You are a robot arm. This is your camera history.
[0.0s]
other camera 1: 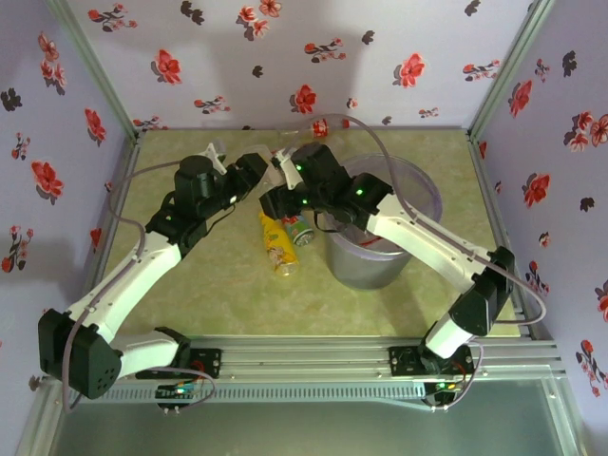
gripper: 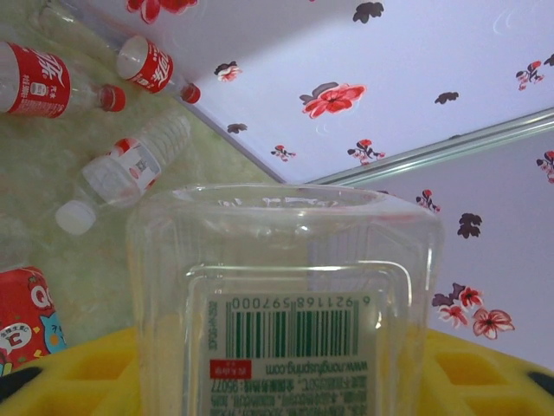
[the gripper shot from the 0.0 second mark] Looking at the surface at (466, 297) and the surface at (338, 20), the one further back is the surface at (466, 297).
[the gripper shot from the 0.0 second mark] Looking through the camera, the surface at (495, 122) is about 72.9 cm away.
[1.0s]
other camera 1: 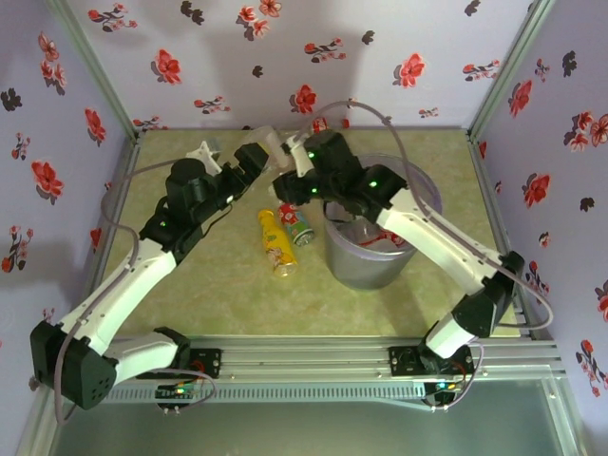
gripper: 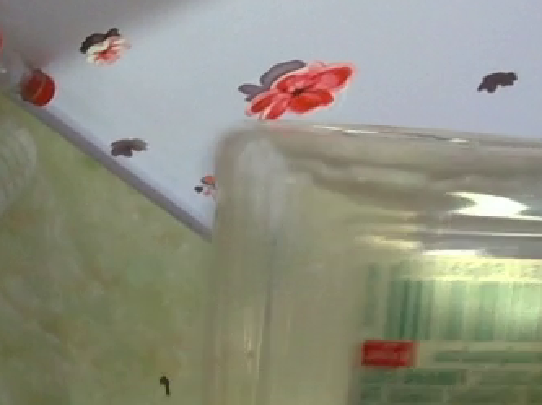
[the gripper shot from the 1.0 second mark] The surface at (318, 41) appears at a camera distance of 62.8 cm.
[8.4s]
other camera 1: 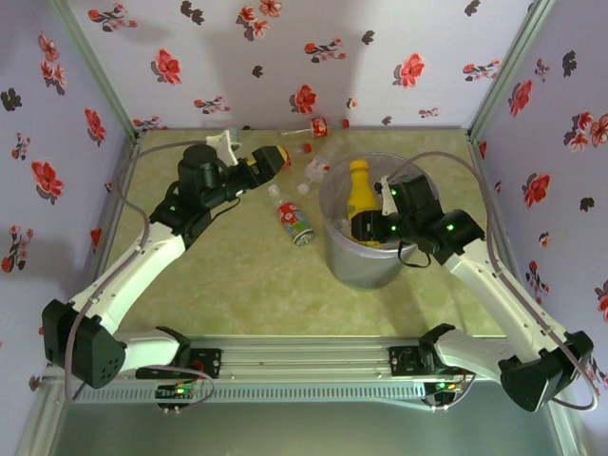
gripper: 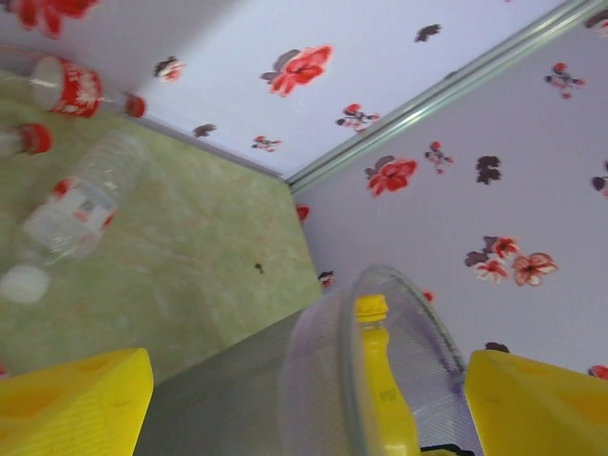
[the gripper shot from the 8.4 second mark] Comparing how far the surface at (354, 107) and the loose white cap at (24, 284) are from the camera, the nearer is the loose white cap at (24, 284).
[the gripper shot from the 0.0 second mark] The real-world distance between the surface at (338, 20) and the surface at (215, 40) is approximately 18.2 cm.
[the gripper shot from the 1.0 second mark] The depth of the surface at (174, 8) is 57.0 cm.
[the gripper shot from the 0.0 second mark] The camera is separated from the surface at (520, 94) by 65.1 cm.
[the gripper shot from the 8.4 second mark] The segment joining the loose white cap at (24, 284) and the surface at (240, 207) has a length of 40.5 cm.
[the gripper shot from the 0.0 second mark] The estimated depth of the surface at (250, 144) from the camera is 74.5 cm.
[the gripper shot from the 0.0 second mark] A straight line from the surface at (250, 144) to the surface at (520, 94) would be 54.3 cm long.
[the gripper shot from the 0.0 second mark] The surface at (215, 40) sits 50.1 cm from the camera.
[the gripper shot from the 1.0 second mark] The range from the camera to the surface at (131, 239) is 69.4 cm.
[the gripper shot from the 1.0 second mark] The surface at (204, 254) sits 84.0 cm from the camera.
